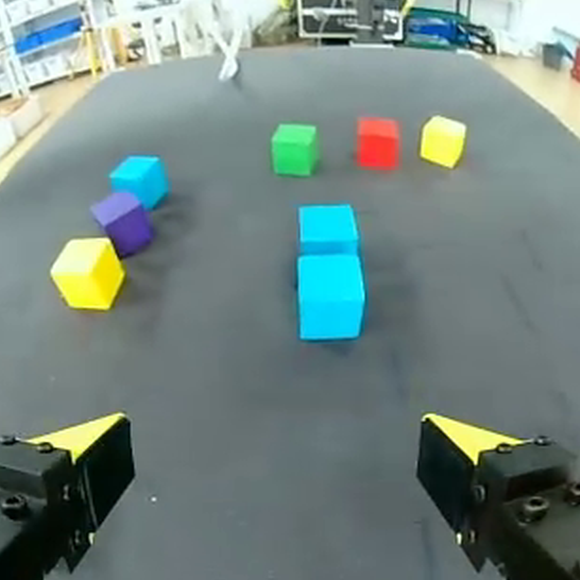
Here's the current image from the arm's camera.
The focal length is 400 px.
> The blue cube located at <329, 276> width? Use a full sentence.
The real-world width of the blue cube located at <329, 276> is close to 3.0 centimetres.
